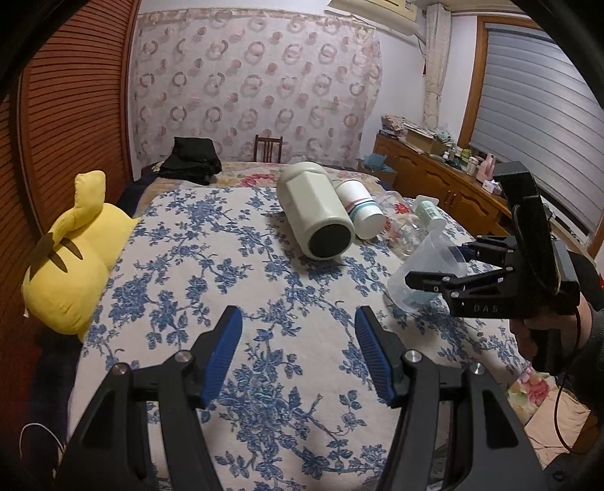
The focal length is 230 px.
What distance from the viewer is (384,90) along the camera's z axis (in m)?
1.79

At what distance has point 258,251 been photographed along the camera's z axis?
0.29 meters

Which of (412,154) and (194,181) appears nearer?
(194,181)

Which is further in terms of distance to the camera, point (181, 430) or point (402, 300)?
point (402, 300)

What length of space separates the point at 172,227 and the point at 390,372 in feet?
1.09

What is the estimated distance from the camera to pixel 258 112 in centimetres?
174.2

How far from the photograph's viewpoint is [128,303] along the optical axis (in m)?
0.19

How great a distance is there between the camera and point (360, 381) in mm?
173

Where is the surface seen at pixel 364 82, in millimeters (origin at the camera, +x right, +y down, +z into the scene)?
(596, -1578, 1702)

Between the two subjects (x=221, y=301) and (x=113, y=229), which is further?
(x=113, y=229)

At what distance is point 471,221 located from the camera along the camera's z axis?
1.18m

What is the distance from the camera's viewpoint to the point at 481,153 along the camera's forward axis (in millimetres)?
1409

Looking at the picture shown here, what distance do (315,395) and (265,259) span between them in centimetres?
17.1

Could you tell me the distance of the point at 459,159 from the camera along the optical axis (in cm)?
150.7

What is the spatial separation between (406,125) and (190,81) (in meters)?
1.91

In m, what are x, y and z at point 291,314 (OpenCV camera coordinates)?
(-0.009, 0.063, 0.223)

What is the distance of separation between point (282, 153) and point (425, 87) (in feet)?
5.47
